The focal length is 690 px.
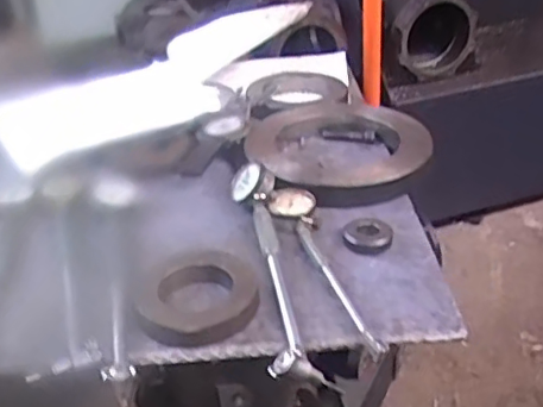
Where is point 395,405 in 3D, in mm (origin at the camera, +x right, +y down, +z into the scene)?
(200, 327, 1132)

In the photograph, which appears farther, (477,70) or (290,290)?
(477,70)

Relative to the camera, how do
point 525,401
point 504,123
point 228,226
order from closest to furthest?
point 228,226 → point 525,401 → point 504,123

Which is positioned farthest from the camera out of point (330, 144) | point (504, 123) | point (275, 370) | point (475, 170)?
point (475, 170)

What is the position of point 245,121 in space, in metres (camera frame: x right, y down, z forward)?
(-0.035, -0.109, 0.932)

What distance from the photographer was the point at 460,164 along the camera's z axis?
1.82 metres

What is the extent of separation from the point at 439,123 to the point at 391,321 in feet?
3.57

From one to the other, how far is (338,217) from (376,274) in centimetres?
12.2

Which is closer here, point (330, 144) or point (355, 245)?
point (355, 245)

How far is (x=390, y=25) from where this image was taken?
1.39 meters

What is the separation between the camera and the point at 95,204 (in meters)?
0.85

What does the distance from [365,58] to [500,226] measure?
1.726ft

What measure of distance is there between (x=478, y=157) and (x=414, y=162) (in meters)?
1.02

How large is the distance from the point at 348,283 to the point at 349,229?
8.1 cm

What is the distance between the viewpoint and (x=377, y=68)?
1.38 m

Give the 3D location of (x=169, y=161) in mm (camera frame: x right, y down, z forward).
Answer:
(-129, -53, 871)

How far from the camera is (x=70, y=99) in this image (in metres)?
1.01

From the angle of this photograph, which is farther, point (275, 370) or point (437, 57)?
point (437, 57)

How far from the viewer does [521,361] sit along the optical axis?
4.074ft

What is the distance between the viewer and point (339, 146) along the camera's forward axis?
959 mm

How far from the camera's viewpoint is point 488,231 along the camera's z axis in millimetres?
1586

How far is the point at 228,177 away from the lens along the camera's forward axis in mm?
890

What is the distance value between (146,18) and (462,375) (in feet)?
3.46
